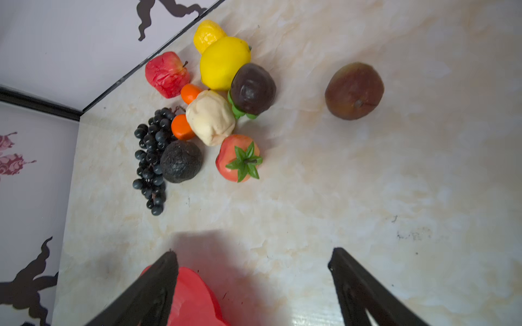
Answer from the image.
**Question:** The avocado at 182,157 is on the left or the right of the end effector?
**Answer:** left

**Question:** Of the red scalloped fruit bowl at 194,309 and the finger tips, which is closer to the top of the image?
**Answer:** the finger tips

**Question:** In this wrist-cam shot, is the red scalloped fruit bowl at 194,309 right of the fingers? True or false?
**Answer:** false

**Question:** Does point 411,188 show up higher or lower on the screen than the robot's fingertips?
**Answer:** higher

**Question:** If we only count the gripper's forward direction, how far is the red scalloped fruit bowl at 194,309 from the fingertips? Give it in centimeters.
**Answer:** 8.5

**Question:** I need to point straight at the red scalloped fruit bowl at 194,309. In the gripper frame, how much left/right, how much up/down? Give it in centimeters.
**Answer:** 9.0 left / 22.2 down

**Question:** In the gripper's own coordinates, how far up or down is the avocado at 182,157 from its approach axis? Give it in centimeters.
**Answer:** 3.4 down

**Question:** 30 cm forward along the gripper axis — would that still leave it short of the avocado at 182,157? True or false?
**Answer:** false

